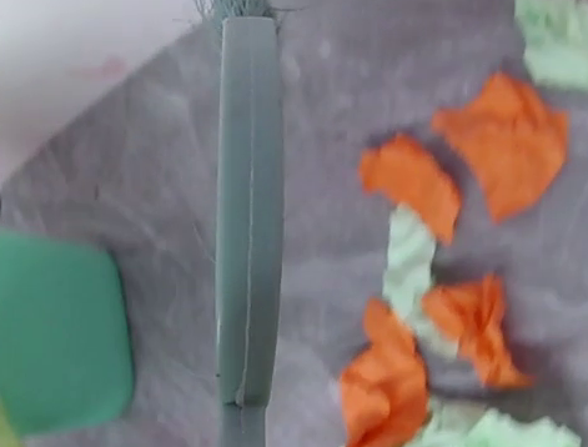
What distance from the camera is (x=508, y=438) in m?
0.259

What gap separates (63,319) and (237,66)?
39.4cm

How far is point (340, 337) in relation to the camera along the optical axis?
337 millimetres

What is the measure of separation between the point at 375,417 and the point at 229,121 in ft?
0.888

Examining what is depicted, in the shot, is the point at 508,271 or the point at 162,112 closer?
the point at 508,271

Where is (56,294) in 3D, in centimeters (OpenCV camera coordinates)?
(-20.1, 6.0, 41.6)

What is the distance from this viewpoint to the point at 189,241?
43.5cm

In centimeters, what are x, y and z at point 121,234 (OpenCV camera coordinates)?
(-16.7, 1.0, 49.6)

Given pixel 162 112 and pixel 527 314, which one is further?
pixel 162 112

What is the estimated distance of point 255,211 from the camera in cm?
7.5

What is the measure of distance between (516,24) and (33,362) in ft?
1.387

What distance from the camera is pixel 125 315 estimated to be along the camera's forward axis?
47.7 cm

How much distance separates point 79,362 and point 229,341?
0.389 m

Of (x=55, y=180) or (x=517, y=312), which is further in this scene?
(x=55, y=180)

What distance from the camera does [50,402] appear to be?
15.03 inches

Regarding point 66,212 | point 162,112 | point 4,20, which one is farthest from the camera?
point 66,212

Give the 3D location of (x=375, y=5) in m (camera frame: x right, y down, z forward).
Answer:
(0.060, -0.152, 0.344)

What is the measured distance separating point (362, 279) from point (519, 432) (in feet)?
0.457

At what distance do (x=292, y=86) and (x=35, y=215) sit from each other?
1.400 ft

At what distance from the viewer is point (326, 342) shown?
0.342m

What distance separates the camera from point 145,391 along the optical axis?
453 mm

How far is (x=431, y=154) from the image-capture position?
31.1 cm

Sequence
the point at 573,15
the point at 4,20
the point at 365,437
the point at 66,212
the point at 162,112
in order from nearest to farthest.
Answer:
the point at 573,15 → the point at 365,437 → the point at 4,20 → the point at 162,112 → the point at 66,212
